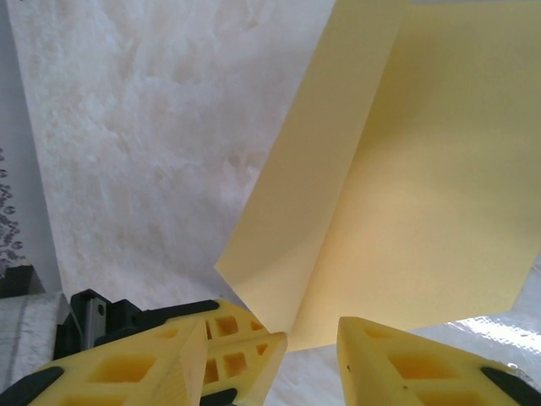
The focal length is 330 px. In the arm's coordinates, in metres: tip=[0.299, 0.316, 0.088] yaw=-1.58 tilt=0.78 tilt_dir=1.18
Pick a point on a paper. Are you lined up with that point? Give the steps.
Paper: at (433, 236)
Where the gripper would land if lowered straight down: (388, 261)
Gap right in the picture ≈ 0.018 m
Gap up in the picture ≈ 0.015 m
Picture right, in the arm's axes = (cos(yaw), sin(yaw)) = (cos(-1.58), sin(-1.58)) = (-0.009, -1.000)
Picture up, in the arm's axes = (-sin(yaw), cos(yaw)) = (1.000, -0.009)
Move = gap right · picture right + gap up · picture up = 0.018 · (-0.009, -1.000) + 0.015 · (1.000, -0.009) = (0.015, -0.018) m
New position = tip + move = (0.299, 0.316) + (0.015, -0.018) = (0.314, 0.298) m
Distance to move = √(0.015² + (-0.018)²) = 0.023 m
Lined up (within 0.02 m)? 0.023 ≥ 0.02, so no
